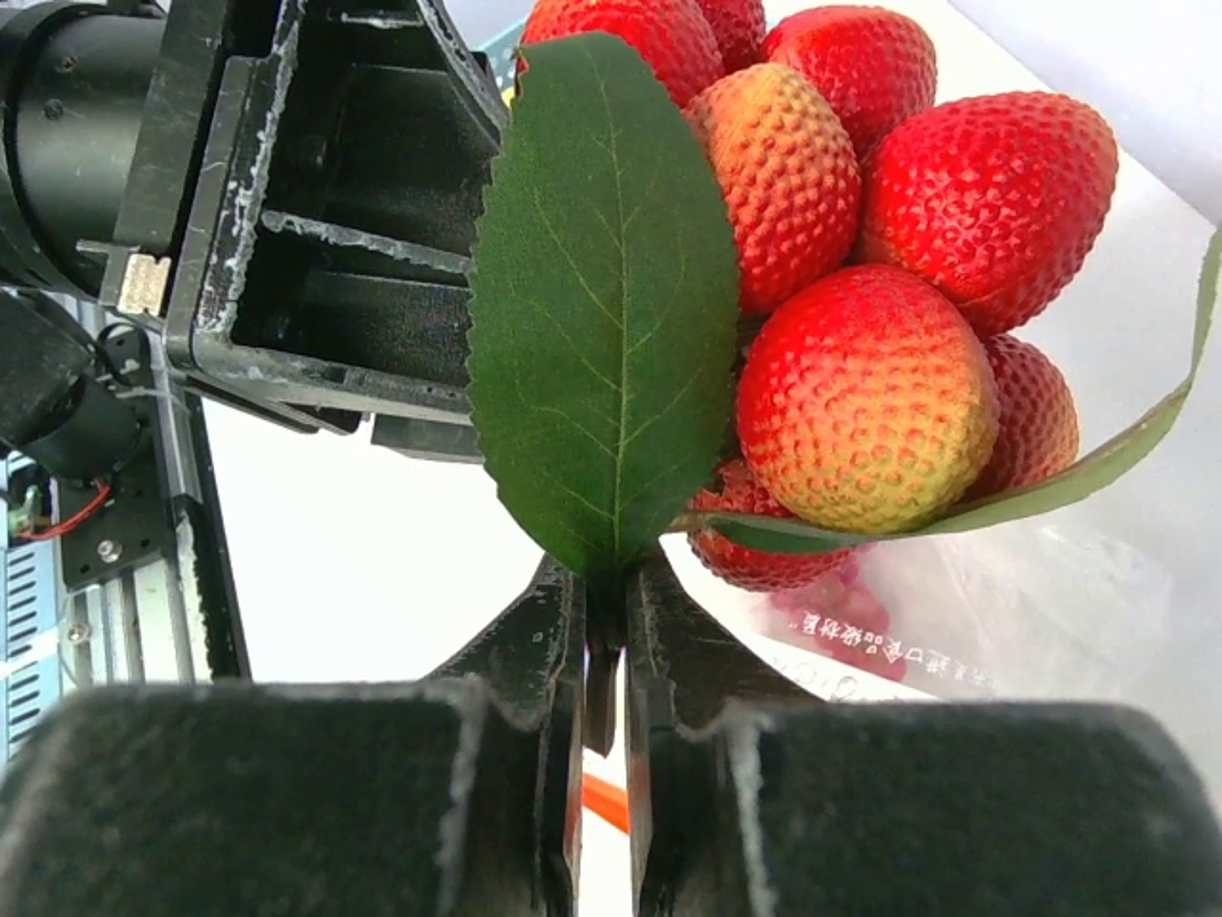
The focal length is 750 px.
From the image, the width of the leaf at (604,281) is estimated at 4 cm.
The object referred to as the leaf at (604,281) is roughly 7 cm long.
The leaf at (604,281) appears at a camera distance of 10 cm.
